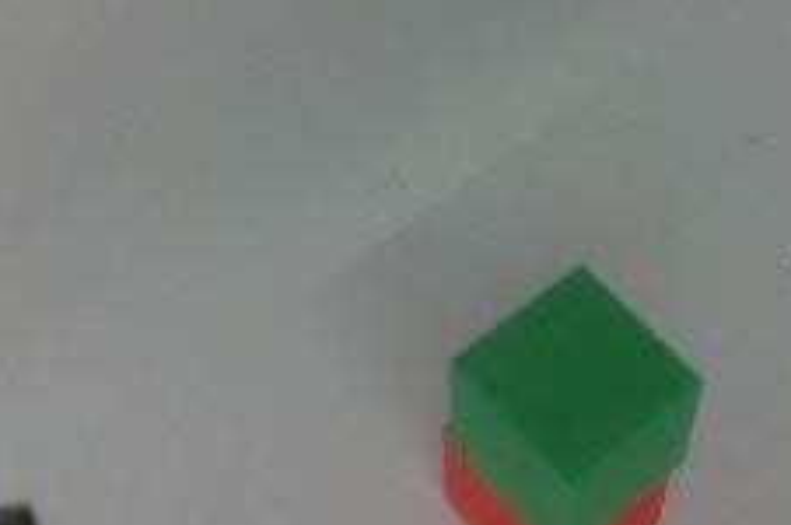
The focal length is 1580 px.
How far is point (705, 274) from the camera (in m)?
0.575
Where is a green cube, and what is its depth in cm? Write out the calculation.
Position in the image: (572, 383)
Edges: (487, 477), (657, 336)
Size in the image = √((657 - 487)² + (477 - 336)²) = 221 px
Real size ≈ 6.4 cm
Depth = focal length · real size / size in the image = 1580 · 6.4 / 221 = 45.8 cm
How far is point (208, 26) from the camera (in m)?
0.652
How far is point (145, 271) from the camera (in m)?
0.575
